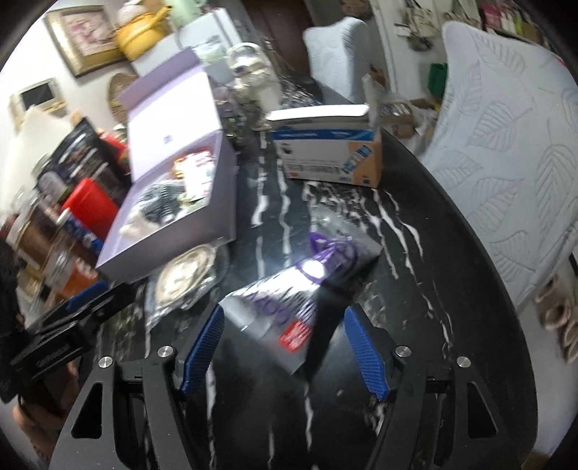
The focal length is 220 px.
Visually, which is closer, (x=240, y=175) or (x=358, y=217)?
(x=358, y=217)

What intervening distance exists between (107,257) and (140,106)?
37.5 cm

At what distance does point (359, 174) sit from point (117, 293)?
253 millimetres

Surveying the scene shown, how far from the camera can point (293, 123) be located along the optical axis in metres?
0.206

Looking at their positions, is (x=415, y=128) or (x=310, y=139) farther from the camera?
(x=415, y=128)

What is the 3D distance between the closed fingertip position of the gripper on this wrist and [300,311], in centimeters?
1.0

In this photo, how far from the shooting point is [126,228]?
0.853ft

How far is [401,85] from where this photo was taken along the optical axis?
1.364m

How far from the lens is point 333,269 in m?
0.141

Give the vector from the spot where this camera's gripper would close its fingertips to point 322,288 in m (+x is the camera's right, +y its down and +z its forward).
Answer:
(0.023, -0.010, 0.009)

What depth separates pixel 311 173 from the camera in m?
0.255

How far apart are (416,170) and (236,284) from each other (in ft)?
0.792

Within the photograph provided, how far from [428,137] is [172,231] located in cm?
154.2

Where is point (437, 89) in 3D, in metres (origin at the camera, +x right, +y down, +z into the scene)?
(1.294, -1.329, 1.188)

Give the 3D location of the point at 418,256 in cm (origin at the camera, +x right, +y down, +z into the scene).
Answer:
(11.5, 0.9, 16.6)

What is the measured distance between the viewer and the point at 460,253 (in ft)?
0.494

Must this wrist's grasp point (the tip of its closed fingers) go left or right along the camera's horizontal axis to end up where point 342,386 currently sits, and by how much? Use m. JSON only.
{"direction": "right", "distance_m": 0.040}

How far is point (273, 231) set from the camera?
23.8cm

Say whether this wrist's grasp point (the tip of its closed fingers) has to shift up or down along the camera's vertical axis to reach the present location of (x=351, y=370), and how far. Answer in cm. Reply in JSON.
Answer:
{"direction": "down", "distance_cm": 5.2}

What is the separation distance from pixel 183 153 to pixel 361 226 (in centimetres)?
34.2

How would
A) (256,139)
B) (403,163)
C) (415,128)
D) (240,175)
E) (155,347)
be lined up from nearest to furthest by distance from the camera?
1. (155,347)
2. (403,163)
3. (240,175)
4. (256,139)
5. (415,128)

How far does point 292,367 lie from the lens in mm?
129

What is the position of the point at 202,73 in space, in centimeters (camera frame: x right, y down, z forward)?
(-17.4, -36.5, 34.2)

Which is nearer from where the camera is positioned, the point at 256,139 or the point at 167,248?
the point at 167,248

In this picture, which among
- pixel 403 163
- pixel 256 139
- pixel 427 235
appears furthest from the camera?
pixel 256 139

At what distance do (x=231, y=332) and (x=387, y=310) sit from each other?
0.133m

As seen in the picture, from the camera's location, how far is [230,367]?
16.5 centimetres
